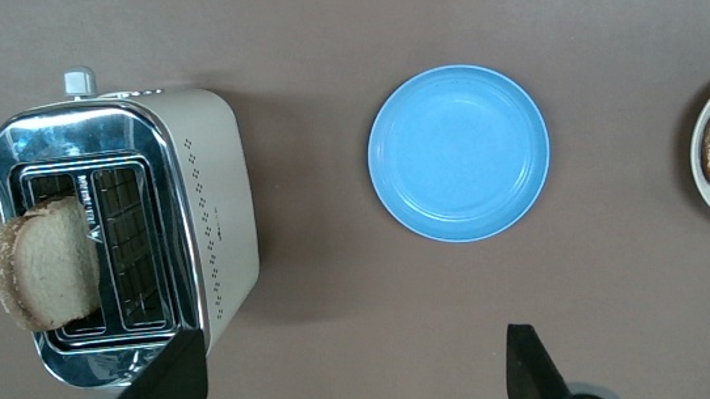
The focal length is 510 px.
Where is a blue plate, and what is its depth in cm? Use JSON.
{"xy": [459, 151], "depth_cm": 57.2}
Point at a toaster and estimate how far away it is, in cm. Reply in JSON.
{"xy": [149, 161], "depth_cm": 40.0}
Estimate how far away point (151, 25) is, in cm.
56.4
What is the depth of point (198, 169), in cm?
44.3
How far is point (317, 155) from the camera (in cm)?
58.4
